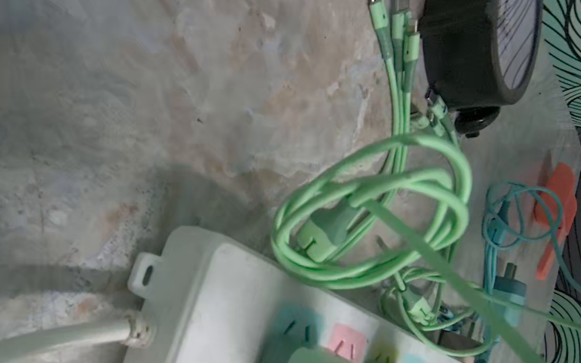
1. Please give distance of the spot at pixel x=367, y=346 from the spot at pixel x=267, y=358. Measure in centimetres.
The actual distance between the spot at pixel x=367, y=346 and the spot at pixel x=267, y=358 is close to 8.4 cm.
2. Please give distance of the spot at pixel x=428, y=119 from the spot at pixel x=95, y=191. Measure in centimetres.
The actual distance between the spot at pixel x=428, y=119 and the spot at pixel x=95, y=191 is close to 23.1 cm.
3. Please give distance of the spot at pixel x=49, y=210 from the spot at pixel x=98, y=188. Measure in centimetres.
The actual distance between the spot at pixel x=49, y=210 and the spot at pixel x=98, y=188 is close to 1.8 cm.
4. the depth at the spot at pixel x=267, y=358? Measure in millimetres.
The range from the camera to the spot at pixel x=267, y=358 is 142 mm.
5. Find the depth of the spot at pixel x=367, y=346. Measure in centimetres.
Seen from the camera, the spot at pixel x=367, y=346 lies at a depth of 20.7 cm.
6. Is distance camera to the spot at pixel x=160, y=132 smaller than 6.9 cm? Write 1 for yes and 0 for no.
0
